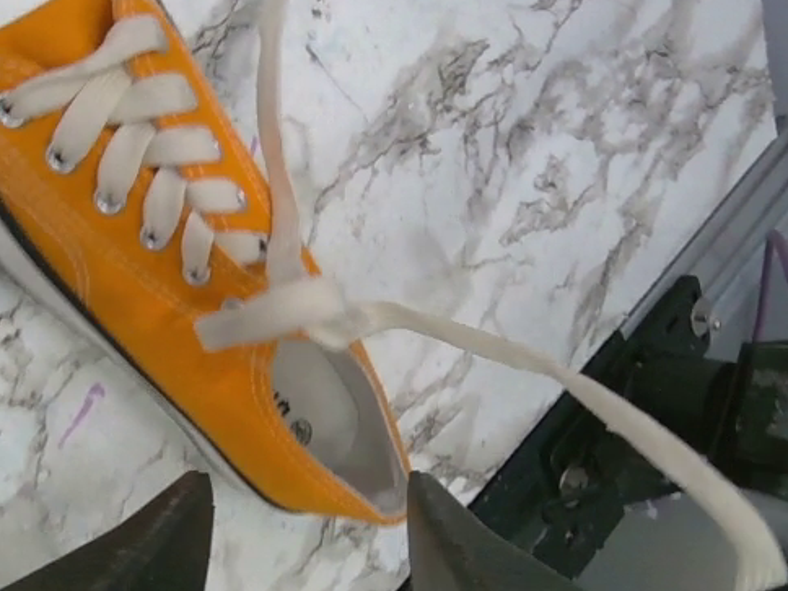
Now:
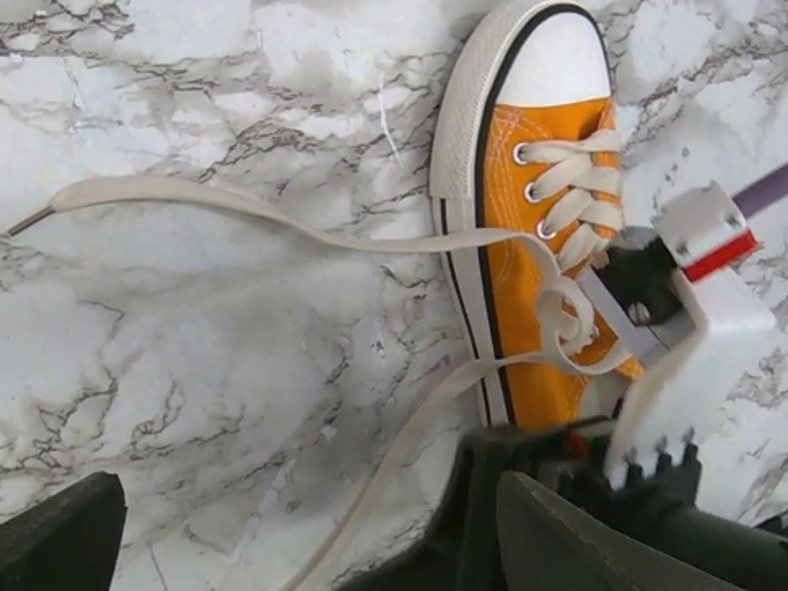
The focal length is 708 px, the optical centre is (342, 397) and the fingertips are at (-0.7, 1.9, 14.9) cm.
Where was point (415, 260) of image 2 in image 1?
out of view
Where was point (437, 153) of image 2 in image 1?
out of view
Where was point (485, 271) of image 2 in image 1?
[60, 284]
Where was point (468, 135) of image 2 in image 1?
out of view
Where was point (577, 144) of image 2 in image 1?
[82, 64]
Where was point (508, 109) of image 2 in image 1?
out of view
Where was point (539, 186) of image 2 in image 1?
[62, 146]
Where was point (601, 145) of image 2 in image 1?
[123, 49]
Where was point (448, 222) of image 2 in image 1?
out of view
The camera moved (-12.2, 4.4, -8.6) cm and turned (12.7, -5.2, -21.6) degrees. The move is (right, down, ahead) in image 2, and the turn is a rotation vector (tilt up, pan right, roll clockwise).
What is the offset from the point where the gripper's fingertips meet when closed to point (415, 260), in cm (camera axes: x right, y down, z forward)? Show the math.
In image 1: out of view, so can't triangulate
Depth: about 33.1 cm
Right of the camera = (x - centre x) * depth / focal length = (415 - 342) * 33.1 / 708 = 3.4 cm
Down from the camera = (y - centre y) * depth / focal length = (260 - 397) * 33.1 / 708 = -6.4 cm
Offset = (right, down, depth) - fingertips = (3.4, -6.4, 33.1) - (-0.7, 1.9, 14.9) = (4.1, -8.3, 18.2) cm
Between the fingers? no
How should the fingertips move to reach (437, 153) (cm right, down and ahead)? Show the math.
In image 1: out of view, so can't triangulate
Depth: about 31.2 cm
Right of the camera = (x - centre x) * depth / focal length = (437 - 342) * 31.2 / 708 = 4.2 cm
Down from the camera = (y - centre y) * depth / focal length = (153 - 397) * 31.2 / 708 = -10.8 cm
Offset = (right, down, depth) - fingertips = (4.2, -10.8, 31.2) - (-0.7, 1.9, 14.9) = (4.9, -12.7, 16.3) cm
Between the fingers? no
